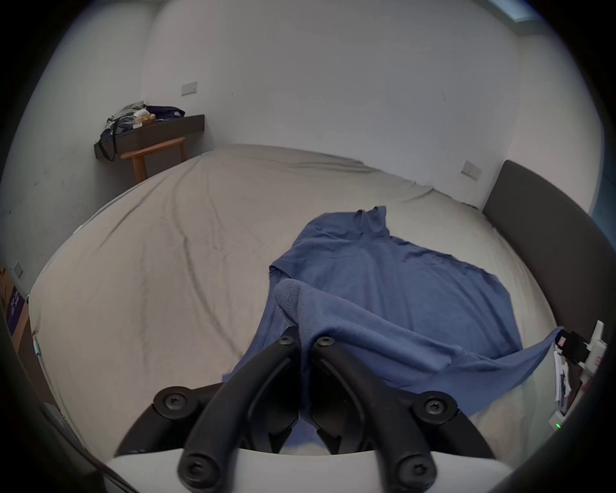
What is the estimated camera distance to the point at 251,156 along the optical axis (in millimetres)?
849

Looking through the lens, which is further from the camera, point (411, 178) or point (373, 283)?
point (411, 178)

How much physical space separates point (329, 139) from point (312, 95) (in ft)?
1.01

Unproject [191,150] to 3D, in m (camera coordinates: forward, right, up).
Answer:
(1.225, -1.012, 0.838)

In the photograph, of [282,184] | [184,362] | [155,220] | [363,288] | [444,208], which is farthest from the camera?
[444,208]

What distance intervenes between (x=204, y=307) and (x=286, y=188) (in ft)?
1.44

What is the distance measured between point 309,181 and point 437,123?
0.96 m

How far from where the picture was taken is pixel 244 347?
19.4 centimetres

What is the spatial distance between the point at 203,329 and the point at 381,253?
34.6 cm

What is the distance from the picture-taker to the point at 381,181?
79.6cm

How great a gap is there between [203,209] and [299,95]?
981 millimetres

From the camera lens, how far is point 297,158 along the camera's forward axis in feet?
2.92

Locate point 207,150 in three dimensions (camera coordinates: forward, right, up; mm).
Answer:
(1210, -826, 795)

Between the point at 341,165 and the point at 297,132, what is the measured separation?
41.6 cm

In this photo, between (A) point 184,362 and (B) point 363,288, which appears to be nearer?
(A) point 184,362

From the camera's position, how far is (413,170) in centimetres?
100.8

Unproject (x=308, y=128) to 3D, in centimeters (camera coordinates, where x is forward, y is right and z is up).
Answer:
(100.4, 0.4, 75.4)

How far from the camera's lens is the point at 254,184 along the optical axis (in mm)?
565

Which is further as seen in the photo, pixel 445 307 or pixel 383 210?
pixel 383 210

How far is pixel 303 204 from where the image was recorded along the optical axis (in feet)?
1.61

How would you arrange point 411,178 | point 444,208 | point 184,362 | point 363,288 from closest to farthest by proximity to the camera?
point 184,362
point 363,288
point 444,208
point 411,178

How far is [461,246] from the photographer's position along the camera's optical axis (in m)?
0.46

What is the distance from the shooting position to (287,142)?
108.7 centimetres
